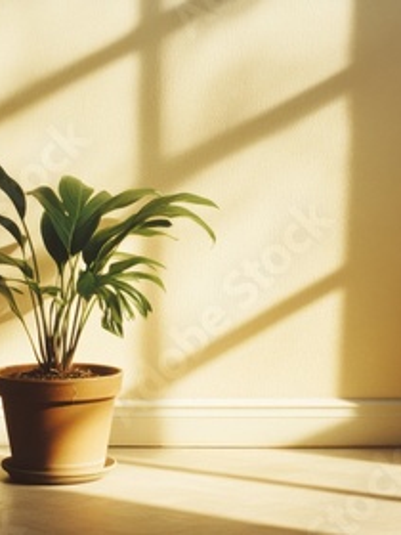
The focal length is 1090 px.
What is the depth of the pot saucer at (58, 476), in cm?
301.0
